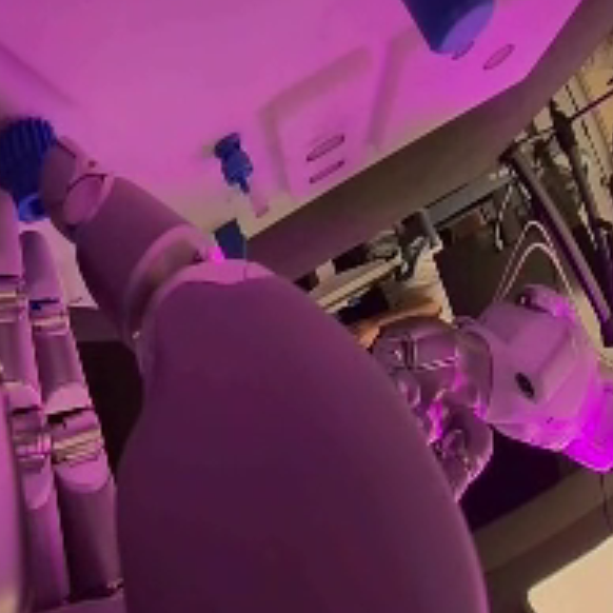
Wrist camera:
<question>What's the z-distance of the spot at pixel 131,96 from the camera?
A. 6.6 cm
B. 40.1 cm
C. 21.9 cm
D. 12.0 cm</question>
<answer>D</answer>
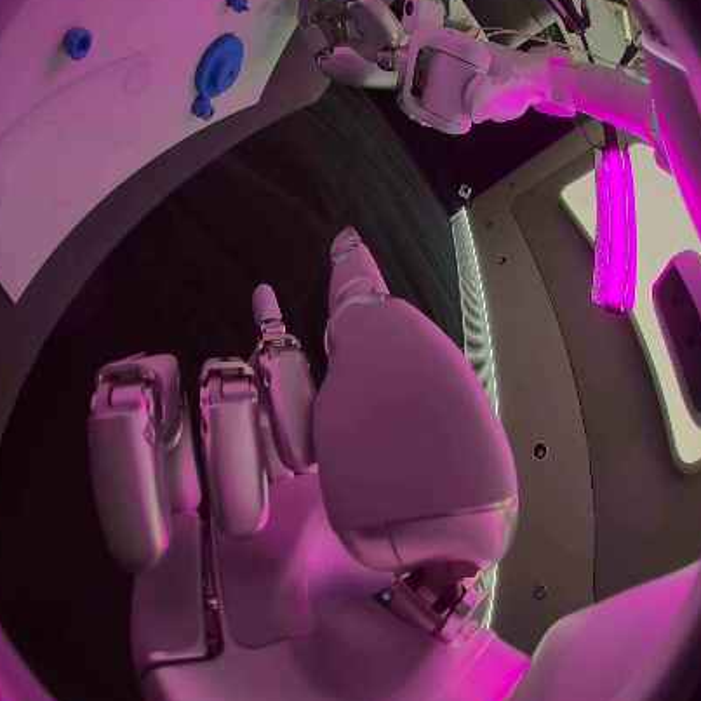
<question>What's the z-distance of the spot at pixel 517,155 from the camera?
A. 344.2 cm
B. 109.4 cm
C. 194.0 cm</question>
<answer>C</answer>
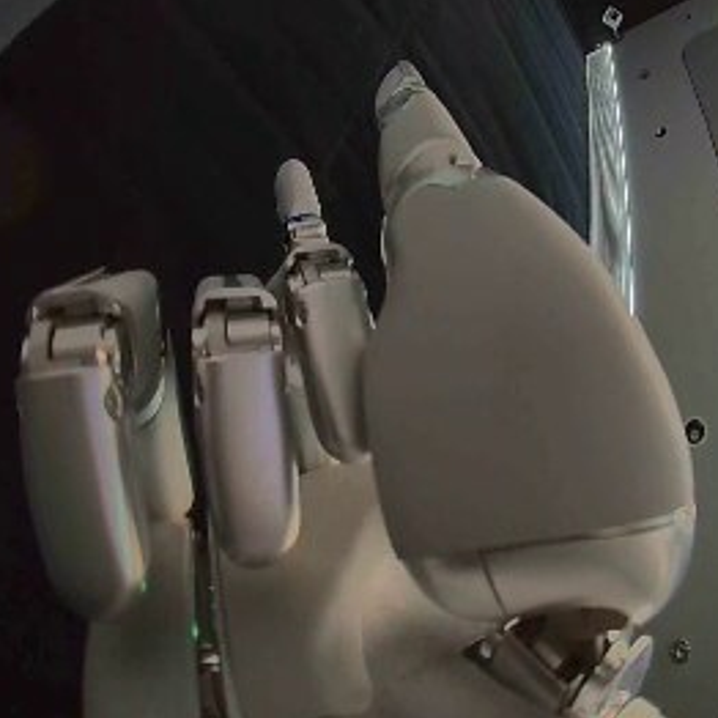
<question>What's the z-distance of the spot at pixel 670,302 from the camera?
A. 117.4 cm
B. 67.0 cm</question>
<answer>A</answer>
